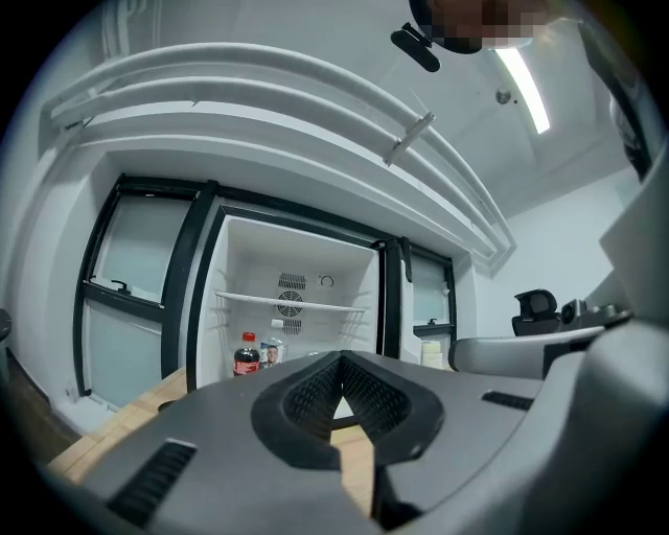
Q: So which is further, the cola bottle located at (248, 356) or the spot at (360, 208)? Answer in a sentence.
A: The more distant is the spot at (360, 208).
Q: How far from the camera would you say the spot at (395, 323) is? Use inches. Answer in a sentence.
A: I'd say 13.1 in.
Q: Which is further into the scene, the spot at (269, 155) or the spot at (463, 297)? Answer in a sentence.
A: That's the spot at (463, 297).
Q: How far does the camera sit from the spot at (428, 355)? Use inches. Answer in a sentence.
A: I'd say 21.9 in.
Q: What is the direct line distance between the spot at (395, 323) and the cola bottle located at (248, 356)? Use inches. Answer in a sentence.
A: My estimate is 13.5 in.
Q: Measured from the camera, is the spot at (261, 329) farther than the spot at (461, 200)? True or false?
A: false
